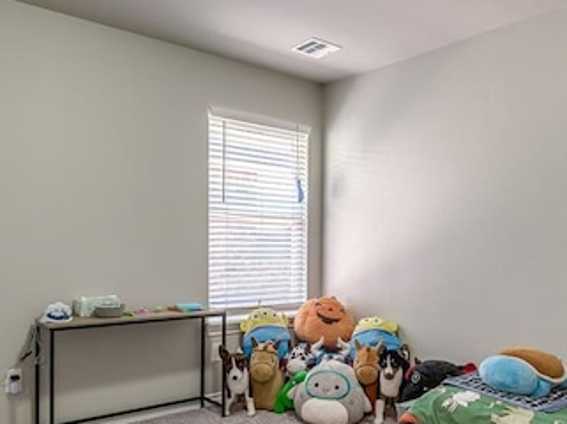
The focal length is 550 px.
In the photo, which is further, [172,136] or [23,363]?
[172,136]

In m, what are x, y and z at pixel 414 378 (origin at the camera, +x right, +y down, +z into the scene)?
(0.89, 1.14, 3.62)

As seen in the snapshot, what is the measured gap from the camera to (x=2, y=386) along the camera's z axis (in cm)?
326

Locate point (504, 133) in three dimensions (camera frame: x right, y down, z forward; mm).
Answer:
(1457, -508, 3616)

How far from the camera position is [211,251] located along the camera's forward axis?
4247 mm

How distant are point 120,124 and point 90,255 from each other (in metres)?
0.90

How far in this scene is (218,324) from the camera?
4.21 meters

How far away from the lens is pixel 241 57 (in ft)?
14.2

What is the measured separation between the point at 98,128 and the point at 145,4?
32.8 inches

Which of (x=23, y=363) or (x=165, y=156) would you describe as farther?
(x=165, y=156)

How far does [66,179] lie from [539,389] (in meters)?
2.99

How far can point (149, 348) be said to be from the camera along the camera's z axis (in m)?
3.83

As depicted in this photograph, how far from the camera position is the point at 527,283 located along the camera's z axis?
11.2ft

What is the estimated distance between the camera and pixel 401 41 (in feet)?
12.9

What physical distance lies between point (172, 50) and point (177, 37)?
14cm

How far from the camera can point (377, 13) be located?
3467mm

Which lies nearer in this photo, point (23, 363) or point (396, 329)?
point (23, 363)

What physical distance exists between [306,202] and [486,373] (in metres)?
2.50

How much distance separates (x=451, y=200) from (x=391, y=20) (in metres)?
1.27

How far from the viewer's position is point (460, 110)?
153 inches

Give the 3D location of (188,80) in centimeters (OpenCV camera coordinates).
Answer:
(-68, -94, 417)
